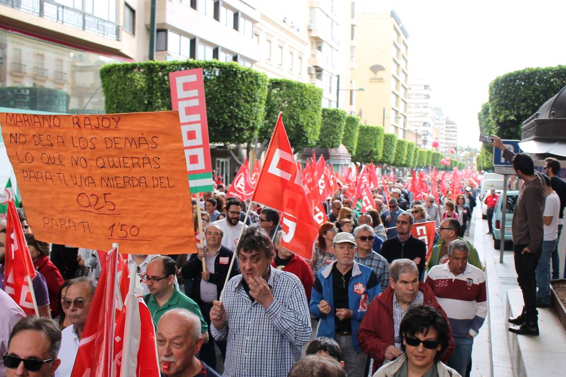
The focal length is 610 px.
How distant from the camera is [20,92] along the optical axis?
2342 cm

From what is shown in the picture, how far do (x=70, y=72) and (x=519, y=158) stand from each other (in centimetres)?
2318

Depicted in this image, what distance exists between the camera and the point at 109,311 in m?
2.92

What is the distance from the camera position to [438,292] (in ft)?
18.7

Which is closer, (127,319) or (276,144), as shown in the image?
(127,319)

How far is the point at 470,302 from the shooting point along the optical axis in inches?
221

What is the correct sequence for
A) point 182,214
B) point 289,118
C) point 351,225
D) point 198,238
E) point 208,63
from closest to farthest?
point 182,214 < point 198,238 < point 351,225 < point 208,63 < point 289,118

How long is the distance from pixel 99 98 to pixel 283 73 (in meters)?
25.1

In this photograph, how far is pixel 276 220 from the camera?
7777 mm

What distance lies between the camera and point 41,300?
540 cm

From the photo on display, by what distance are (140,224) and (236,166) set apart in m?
33.5

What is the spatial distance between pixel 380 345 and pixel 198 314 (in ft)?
4.73

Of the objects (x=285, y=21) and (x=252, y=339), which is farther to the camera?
(x=285, y=21)

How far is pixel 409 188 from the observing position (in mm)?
24476

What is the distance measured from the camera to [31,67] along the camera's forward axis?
2377 centimetres

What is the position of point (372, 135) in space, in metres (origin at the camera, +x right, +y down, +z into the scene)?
(8.90, -5.20, 60.17)

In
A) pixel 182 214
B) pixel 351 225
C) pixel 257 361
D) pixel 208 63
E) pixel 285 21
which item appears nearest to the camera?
pixel 182 214

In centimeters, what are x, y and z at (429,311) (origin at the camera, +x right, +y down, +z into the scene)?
(91, 76, 375)

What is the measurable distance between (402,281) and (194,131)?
101 inches

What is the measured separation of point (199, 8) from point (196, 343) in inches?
1358

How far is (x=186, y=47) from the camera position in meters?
34.4

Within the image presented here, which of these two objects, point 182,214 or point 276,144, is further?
point 276,144

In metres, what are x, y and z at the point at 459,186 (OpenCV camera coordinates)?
(7.12, -0.10, 24.42)
